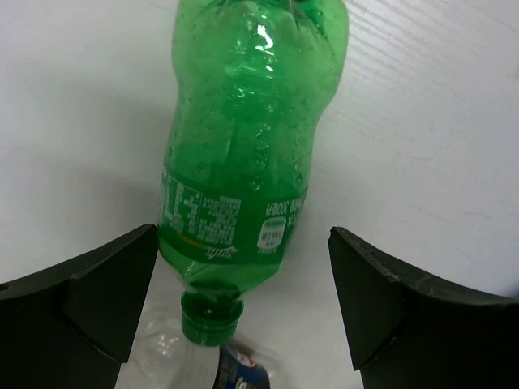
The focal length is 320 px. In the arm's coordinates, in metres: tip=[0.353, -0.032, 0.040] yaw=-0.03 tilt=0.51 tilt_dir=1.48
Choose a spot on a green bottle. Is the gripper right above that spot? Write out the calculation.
Green bottle: at (235, 117)
Going straight down, the gripper lands at: (241, 233)
Error right in the picture: about -0.002 m
Error up in the picture: about 0.055 m
Picture right, in the arm's axes = (cos(yaw), sin(yaw)) = (cos(-0.03), sin(-0.03)) = (1.000, -0.030)
Picture up, in the arm's axes = (-sin(yaw), cos(yaw)) = (0.030, 1.000)
Move = error right * picture right + error up * picture up = -0.002 * (1.000, -0.030) + 0.055 * (0.030, 1.000) = (0.000, 0.055) m
New position = tip + move = (0.353, -0.032) + (0.000, 0.055) = (0.353, 0.023) m
Distance to move = sqrt(0.000^2 + 0.055^2) = 0.055 m
Lined up (within 0.02 m)? 0.055 >= 0.02, so no
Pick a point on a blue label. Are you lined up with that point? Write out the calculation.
Blue label: at (238, 372)
Going straight down, the gripper lands at: (241, 233)
Error right in the picture: about -0.003 m
Error up in the picture: about -0.094 m
Picture right, in the arm's axes = (cos(yaw), sin(yaw)) = (cos(-0.03), sin(-0.03)) = (1.000, -0.030)
Picture up, in the arm's axes = (-sin(yaw), cos(yaw)) = (0.030, 1.000)
Move = error right * picture right + error up * picture up = -0.003 * (1.000, -0.030) + (-0.094) * (0.030, 1.000) = (-0.006, -0.094) m
New position = tip + move = (0.353, -0.032) + (-0.006, -0.094) = (0.347, -0.126) m
Distance to move = sqrt((-0.006)^2 + (-0.094)^2) = 0.094 m
Lined up (within 0.02 m)? 0.094 >= 0.02, so no
